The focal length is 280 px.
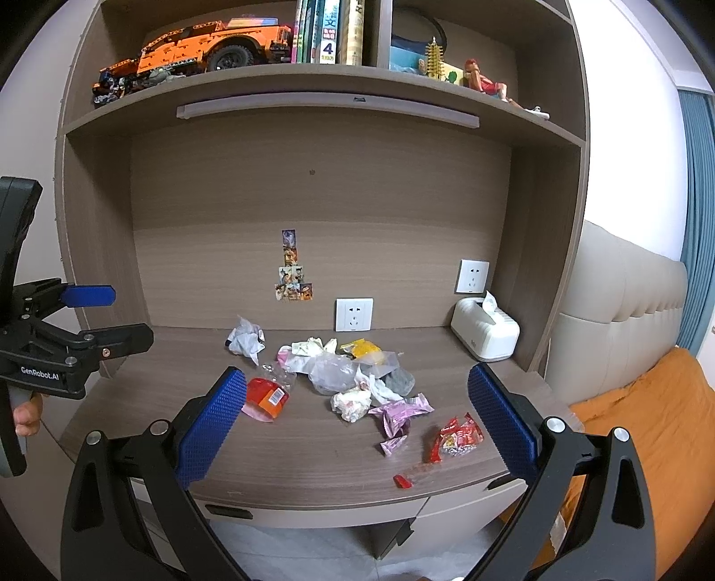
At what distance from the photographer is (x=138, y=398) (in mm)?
363

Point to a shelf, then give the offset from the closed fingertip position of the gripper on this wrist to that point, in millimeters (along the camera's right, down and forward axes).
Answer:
[312,85], offset (-61, -322, 164)

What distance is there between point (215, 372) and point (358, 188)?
47.3 centimetres

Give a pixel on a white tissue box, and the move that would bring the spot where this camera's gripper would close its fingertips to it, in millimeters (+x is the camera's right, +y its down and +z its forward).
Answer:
(484,330), offset (275, 45, 413)

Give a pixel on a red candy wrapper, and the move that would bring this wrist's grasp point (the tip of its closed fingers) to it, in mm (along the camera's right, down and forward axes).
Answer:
[456, 440], offset (143, 177, 207)

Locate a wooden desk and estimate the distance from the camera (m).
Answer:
[312, 469], 0.315 m

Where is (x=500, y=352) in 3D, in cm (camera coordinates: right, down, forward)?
(32.3, 13.4, 54.6)

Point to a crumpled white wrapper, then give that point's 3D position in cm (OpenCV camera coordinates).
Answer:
[245, 338], at (-22.5, 9.1, 51.6)

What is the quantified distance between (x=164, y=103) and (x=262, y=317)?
0.511 meters

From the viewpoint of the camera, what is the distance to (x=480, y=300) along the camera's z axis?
648 mm

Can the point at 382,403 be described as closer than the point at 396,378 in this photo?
Yes

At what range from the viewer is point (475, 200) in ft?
1.900

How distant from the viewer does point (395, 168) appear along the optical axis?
20.97 inches

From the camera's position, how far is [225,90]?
26.8 cm

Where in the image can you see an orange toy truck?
[201,45]

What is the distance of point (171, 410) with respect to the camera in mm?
363

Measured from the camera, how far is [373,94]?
331 mm

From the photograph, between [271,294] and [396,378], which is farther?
[271,294]

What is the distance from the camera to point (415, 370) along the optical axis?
0.534 m

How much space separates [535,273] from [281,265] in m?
0.559

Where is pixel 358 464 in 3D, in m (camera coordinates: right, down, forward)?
(0.003, 0.239, 0.329)

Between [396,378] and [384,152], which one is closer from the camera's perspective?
[396,378]

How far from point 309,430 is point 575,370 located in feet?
2.504
